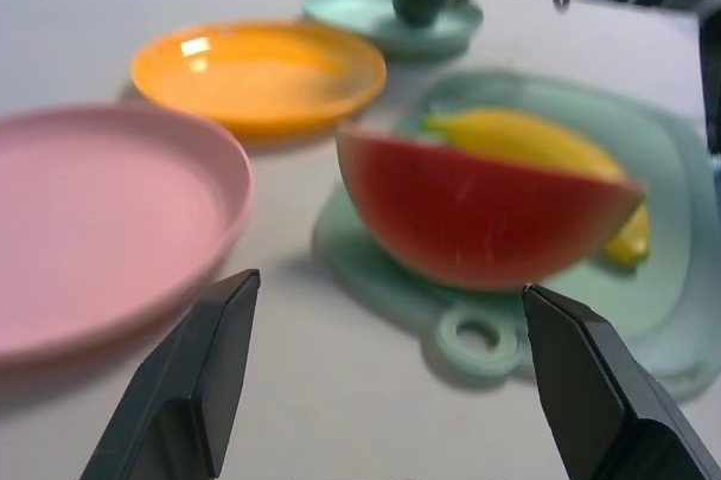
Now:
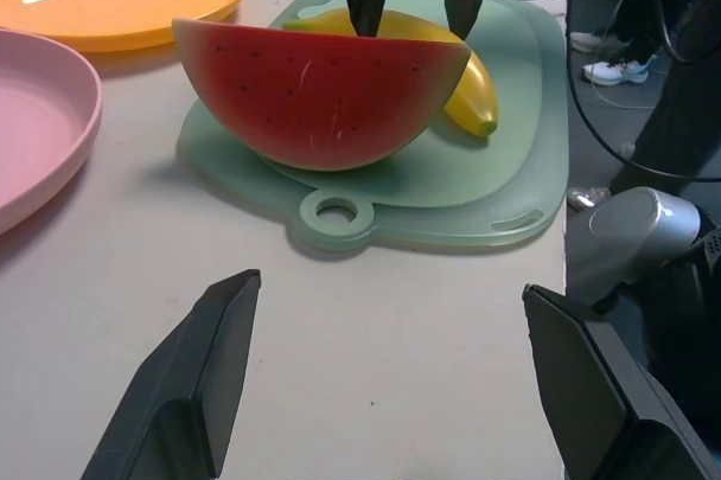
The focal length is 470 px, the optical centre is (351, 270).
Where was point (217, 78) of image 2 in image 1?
[373, 187]
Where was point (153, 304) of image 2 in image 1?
[285, 411]
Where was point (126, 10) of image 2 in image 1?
[270, 93]
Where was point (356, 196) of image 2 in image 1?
[499, 320]
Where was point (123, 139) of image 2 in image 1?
[263, 223]
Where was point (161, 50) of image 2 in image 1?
[301, 135]
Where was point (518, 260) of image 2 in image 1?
hidden
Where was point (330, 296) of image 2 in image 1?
[467, 432]
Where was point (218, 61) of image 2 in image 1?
[377, 171]
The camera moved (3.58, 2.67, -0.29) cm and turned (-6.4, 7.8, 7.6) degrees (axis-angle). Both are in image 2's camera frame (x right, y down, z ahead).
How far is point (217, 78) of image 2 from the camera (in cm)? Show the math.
Match in image 1: (373, 187)
Lens distortion: small
Without the rotation = (373, 187) rotated by (6.4, -7.8, -7.6) degrees = (294, 133)
Parallax in x = 294 − 217 = 77 px
Pixels from centre = 294 − 351 = -57 px
Depth = (focal length × move right − pixels from centre × move ahead) ÷ parallax = (470 × 3.58 − (-57) × (-0.29)) ÷ 77 = (1682.6 − 16.53) ÷ 77 = 1666.07 ÷ 77 = 21.6 cm
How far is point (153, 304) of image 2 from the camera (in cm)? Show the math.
Match in image 1: (285, 411)
Lens distortion: small
Without the rotation = (285, 411) rotated by (6.4, -7.8, -7.6) degrees = (237, 370)
Parallax in x = 237 − 153 = 84 px
Pixels from centre = 237 − 351 = -114 px
Depth = (focal length × move right − pixels from centre × move ahead) ÷ parallax = (470 × 3.58 − (-114) × (-0.29)) ÷ 84 = (1682.6 − 33.06) ÷ 84 = 1649.54 ÷ 84 = 19.6 cm
